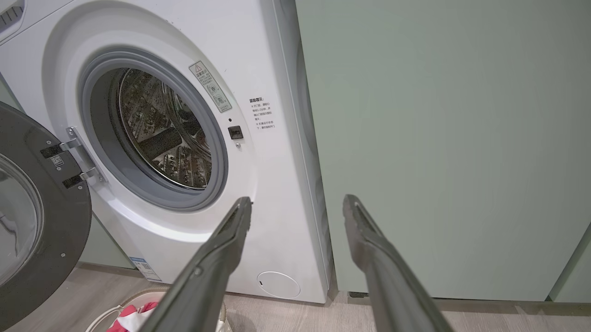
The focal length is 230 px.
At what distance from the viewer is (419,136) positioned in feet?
1.04

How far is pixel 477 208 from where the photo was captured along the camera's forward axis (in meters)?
0.35

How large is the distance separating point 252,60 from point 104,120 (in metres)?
0.41

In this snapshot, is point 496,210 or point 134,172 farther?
point 134,172

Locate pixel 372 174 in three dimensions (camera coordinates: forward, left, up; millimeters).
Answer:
(361, -123, -13)

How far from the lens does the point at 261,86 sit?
0.32m

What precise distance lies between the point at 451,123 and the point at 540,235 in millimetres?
263

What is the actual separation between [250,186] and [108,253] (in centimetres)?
64.6

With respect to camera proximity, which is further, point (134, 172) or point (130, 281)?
point (130, 281)

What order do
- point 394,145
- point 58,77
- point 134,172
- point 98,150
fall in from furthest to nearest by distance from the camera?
point 134,172, point 98,150, point 58,77, point 394,145

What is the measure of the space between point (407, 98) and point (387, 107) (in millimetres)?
26

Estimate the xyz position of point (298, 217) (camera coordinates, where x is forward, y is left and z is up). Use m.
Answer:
(0.432, -0.006, -0.099)

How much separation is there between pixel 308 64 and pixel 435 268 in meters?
0.44

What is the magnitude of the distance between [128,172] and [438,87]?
0.65 meters

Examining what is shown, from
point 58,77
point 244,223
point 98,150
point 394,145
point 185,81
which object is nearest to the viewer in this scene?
point 244,223

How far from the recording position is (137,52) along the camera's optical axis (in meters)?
0.36

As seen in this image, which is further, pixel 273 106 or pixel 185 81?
pixel 185 81

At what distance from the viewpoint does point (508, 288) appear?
1.379 ft

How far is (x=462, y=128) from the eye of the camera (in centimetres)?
30.1

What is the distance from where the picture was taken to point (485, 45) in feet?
0.83

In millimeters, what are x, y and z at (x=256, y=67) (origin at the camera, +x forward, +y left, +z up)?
(312, 53, 137)

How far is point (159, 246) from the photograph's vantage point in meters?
0.61

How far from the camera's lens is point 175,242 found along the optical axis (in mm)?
576
